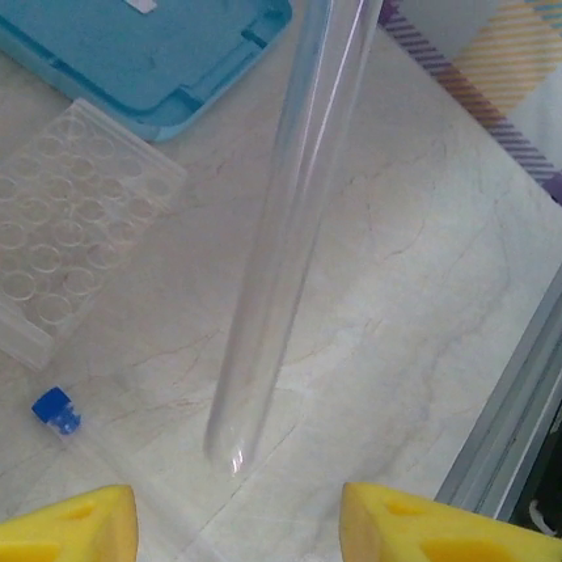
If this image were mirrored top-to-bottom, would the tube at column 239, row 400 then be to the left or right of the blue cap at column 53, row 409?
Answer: right
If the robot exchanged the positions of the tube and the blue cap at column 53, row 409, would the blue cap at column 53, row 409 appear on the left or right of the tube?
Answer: right
